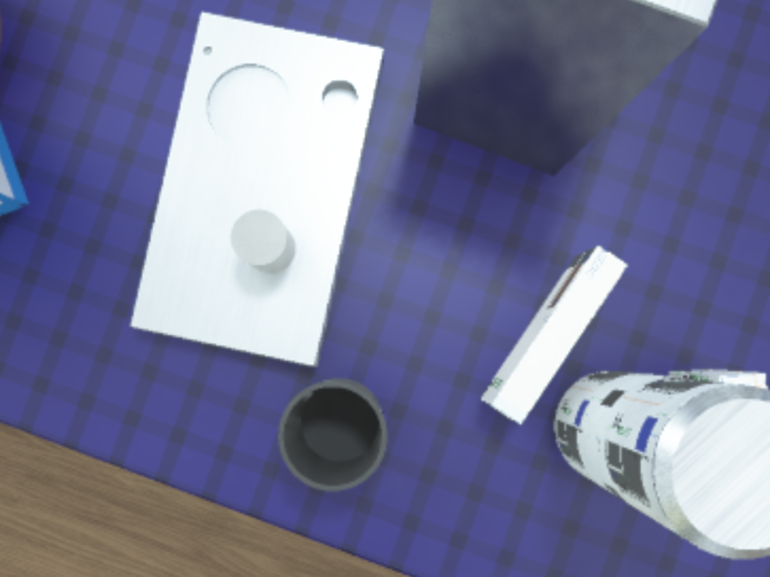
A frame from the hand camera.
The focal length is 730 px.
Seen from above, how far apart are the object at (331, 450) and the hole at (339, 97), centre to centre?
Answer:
154 mm.
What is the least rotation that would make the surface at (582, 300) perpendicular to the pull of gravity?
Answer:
1 degree.
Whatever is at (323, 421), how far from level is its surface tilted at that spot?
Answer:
0 degrees.
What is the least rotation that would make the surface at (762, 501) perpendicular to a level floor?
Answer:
90 degrees.
